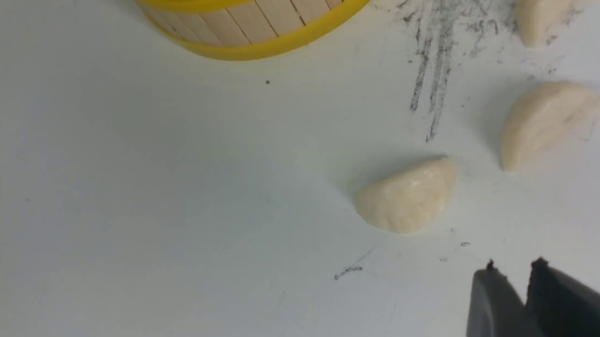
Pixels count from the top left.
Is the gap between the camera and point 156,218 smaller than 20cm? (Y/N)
N
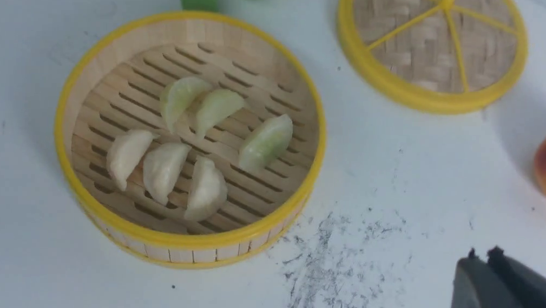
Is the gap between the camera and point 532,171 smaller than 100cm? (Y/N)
Y
